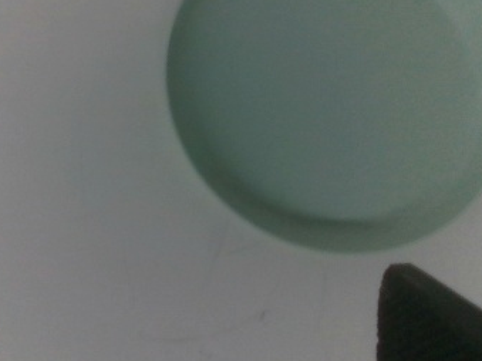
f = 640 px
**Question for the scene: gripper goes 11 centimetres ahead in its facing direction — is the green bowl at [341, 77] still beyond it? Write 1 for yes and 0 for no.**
1

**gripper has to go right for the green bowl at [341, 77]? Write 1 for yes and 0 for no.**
1

